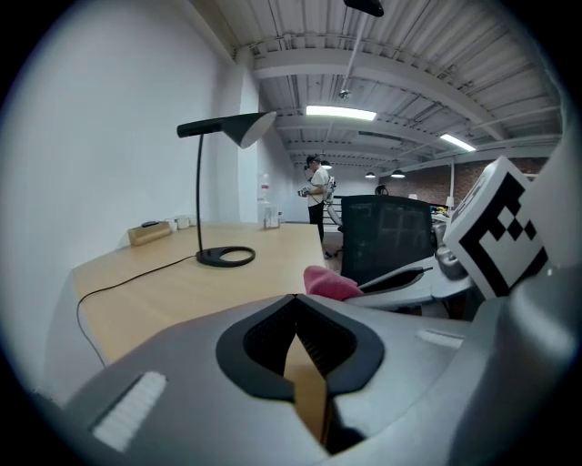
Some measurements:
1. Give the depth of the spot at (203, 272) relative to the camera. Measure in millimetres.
365
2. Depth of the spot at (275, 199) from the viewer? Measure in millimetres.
3612
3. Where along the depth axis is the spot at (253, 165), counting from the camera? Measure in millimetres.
1588
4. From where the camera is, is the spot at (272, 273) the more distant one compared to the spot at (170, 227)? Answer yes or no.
no
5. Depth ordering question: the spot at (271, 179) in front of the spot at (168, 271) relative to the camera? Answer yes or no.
no
